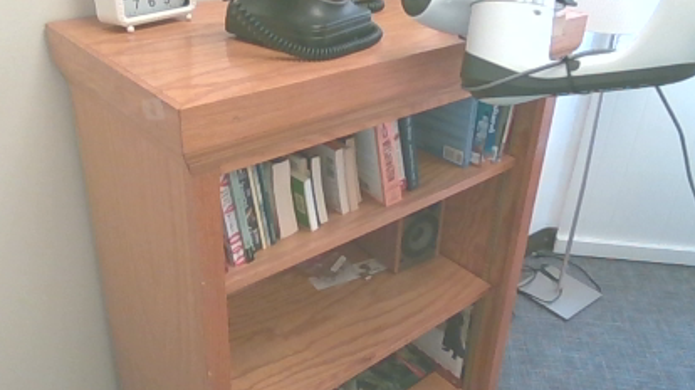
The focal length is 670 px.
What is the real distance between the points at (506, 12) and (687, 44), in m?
0.192
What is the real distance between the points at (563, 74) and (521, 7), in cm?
9.0
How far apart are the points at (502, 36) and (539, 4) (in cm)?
5.4
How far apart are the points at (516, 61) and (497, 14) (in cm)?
5.8
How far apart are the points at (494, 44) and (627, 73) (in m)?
0.147
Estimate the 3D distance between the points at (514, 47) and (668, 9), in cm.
16.2
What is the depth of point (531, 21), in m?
0.759
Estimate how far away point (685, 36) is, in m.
0.655
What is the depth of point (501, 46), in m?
0.764
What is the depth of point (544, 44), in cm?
77.5
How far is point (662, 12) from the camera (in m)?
0.668
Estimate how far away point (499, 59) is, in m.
0.765
